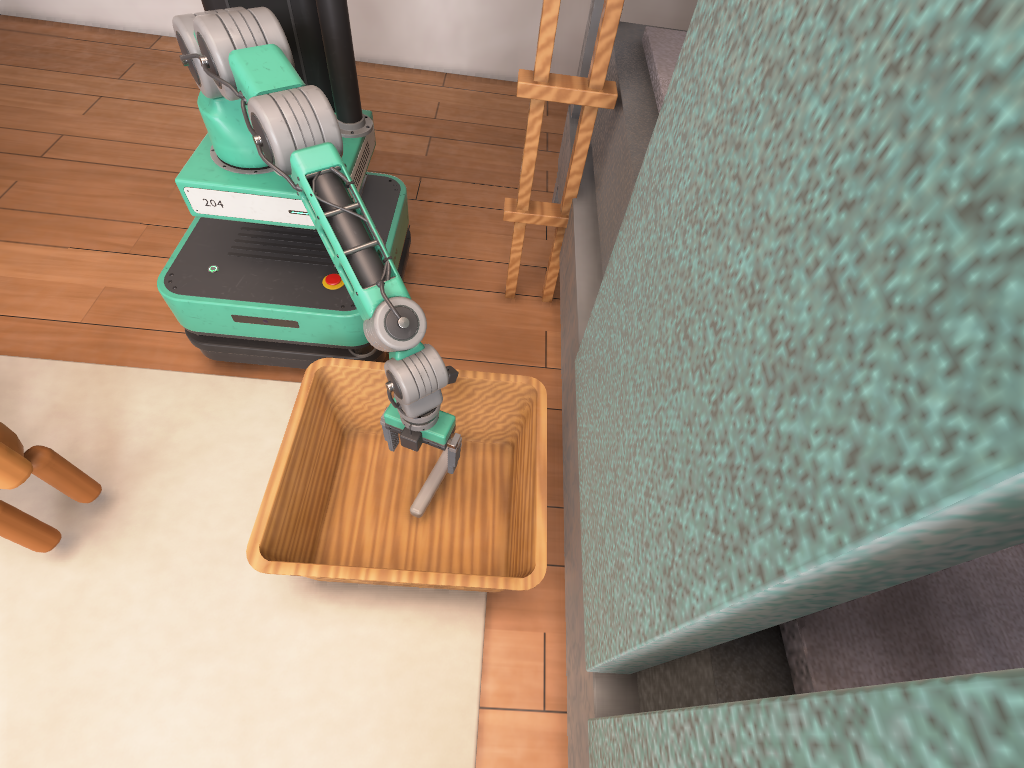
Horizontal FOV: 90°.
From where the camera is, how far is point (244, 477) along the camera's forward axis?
3.621 ft

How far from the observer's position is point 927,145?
0.203 meters

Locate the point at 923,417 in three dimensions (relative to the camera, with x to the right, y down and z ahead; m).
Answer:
(0.156, 0.013, 0.194)

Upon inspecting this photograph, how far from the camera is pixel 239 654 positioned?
3.016ft

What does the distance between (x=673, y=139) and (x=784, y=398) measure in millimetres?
337

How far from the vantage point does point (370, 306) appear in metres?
0.692

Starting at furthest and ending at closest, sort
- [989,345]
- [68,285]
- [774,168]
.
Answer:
[68,285]
[774,168]
[989,345]

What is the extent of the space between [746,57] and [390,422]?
0.681m

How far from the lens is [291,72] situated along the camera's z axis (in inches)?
27.42

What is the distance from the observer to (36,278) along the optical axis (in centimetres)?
136.7

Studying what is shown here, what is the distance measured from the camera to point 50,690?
86.2 centimetres

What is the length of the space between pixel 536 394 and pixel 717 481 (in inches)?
27.65

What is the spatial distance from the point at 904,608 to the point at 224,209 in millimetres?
1153

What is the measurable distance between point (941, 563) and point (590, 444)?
51.8 centimetres

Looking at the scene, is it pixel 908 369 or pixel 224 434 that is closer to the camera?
pixel 908 369

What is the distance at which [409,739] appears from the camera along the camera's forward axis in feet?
2.871

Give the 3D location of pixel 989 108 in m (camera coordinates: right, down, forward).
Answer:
(0.167, -0.096, 0.179)

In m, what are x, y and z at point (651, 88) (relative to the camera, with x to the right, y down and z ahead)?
(0.290, -0.613, 1.061)

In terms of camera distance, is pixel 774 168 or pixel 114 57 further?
pixel 114 57

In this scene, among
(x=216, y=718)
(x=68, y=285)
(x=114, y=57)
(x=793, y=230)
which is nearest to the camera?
(x=793, y=230)

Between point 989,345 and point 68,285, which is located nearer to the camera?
point 989,345

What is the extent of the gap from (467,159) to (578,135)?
897mm

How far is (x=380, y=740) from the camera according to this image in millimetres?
870
